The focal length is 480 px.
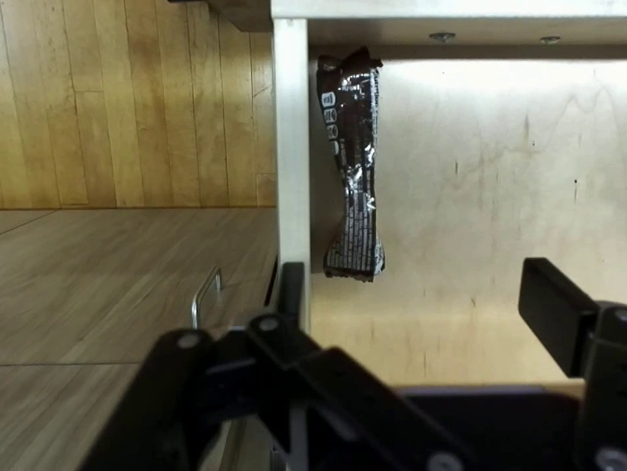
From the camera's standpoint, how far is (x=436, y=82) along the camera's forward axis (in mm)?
278

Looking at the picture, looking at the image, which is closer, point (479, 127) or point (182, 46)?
point (479, 127)

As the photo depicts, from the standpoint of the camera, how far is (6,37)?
38.27 inches

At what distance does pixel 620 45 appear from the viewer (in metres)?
0.270

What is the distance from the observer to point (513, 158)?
0.288 metres

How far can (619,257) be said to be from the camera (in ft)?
0.986

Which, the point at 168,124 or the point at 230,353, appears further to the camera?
the point at 168,124

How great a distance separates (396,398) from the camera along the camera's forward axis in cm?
8.7

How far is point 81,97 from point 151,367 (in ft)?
3.390

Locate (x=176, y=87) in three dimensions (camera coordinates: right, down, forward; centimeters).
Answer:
(-27.4, -29.7, 97.6)

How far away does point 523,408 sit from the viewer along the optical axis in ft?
0.298

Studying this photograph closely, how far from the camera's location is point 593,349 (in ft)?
0.323

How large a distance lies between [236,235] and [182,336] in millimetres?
620

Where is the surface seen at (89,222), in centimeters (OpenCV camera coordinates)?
(-38.5, -2.2, 83.9)

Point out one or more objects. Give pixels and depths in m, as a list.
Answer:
- smooth wooden drawer [505,196]: 0.294 m
- long bar [357,163]: 0.254 m

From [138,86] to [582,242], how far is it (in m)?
0.909

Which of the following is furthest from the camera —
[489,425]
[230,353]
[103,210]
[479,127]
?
[103,210]

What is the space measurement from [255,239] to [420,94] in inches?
18.10
